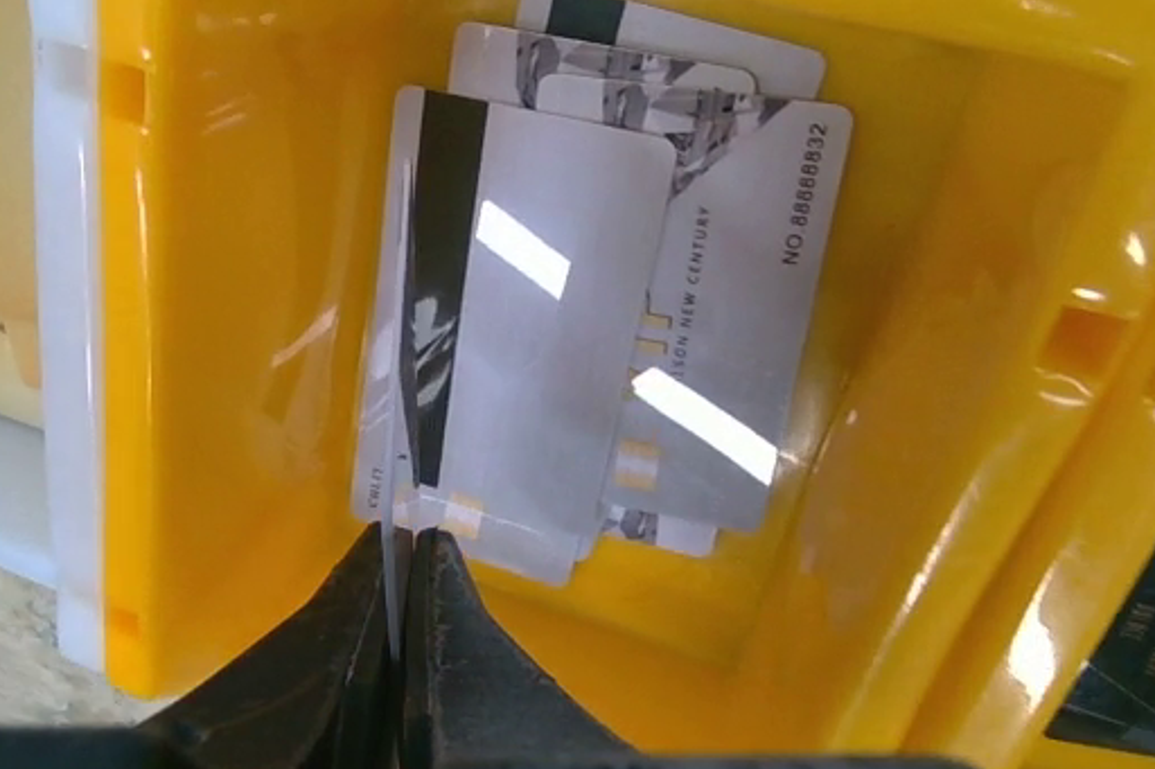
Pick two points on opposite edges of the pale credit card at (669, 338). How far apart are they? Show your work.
True span ≈ 8.6 cm
Opposite edges: (651, 510), (697, 91)
Span in pixels = √((697 − 651)² + (510 − 91)²) = 422 px
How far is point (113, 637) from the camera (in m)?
0.16
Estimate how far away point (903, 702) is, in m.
0.12
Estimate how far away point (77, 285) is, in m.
0.14
